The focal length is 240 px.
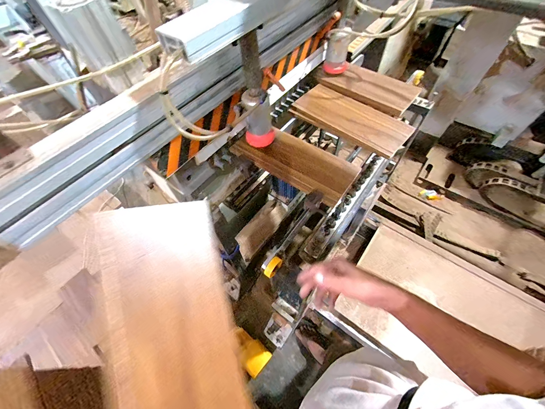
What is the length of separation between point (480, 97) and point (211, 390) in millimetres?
1950

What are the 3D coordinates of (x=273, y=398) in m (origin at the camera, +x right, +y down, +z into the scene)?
(0.004, 0.934, 1.144)

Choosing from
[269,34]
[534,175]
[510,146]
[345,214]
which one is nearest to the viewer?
[269,34]

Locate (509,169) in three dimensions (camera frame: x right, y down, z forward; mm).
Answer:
(1389, -202, 1394)

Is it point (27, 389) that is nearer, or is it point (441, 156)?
point (27, 389)

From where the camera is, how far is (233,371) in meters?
0.324

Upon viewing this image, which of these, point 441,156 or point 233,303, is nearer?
point 233,303

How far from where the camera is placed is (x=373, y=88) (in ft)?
2.548

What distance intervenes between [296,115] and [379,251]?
85.2 cm

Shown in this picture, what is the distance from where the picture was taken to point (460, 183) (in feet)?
5.291

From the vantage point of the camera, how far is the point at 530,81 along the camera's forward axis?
1.221 metres

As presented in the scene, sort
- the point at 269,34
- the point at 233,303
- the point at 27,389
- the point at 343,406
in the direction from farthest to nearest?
1. the point at 233,303
2. the point at 269,34
3. the point at 27,389
4. the point at 343,406

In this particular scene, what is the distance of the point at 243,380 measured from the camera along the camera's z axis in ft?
1.086

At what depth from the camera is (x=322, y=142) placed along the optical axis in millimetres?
1412

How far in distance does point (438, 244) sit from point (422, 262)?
0.329m

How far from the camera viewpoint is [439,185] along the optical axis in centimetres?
165.4

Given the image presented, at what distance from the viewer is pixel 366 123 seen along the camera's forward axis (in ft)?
2.299

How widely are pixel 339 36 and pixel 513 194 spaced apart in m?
1.476

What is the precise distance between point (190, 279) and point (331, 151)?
1.197 m

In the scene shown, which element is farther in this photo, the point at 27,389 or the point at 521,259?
the point at 521,259

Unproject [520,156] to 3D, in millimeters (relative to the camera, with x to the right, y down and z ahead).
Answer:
(1711, -330, 1638)

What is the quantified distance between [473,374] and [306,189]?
436mm

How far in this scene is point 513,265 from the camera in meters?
1.299
